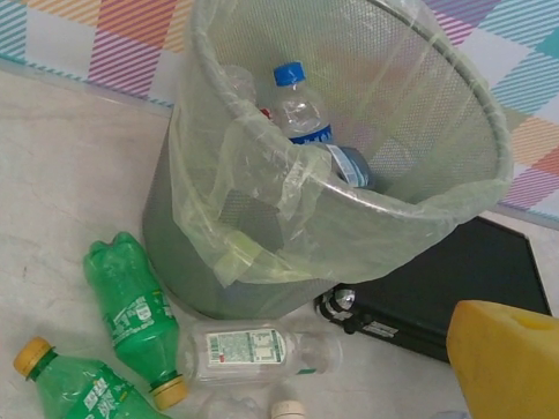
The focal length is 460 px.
Ignore everything else; how wide is the yellow-capped green bottle seen at (140,321)?
Roughly 0.055 m
Could you tell me how long the yellow-capped green bottle seen at (140,321) is in the real world?
Roughly 0.153 m
Depth reading at the blue cap?
Roughly 0.470 m
